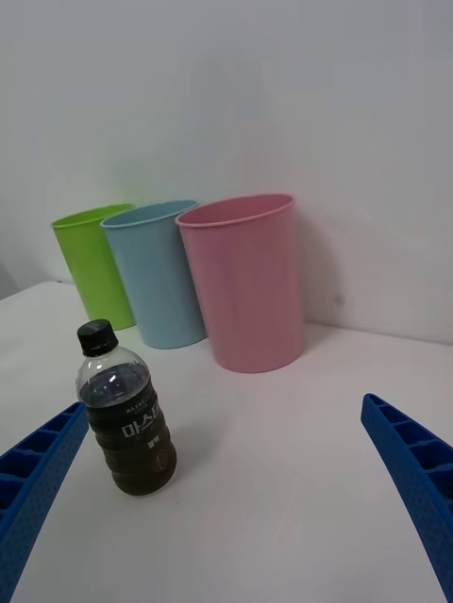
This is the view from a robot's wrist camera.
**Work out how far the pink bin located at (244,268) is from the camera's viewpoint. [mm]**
457

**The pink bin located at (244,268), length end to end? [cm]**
26.4

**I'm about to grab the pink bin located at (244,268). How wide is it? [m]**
0.141

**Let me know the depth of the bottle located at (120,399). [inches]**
12.8

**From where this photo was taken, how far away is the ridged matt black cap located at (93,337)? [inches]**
12.5

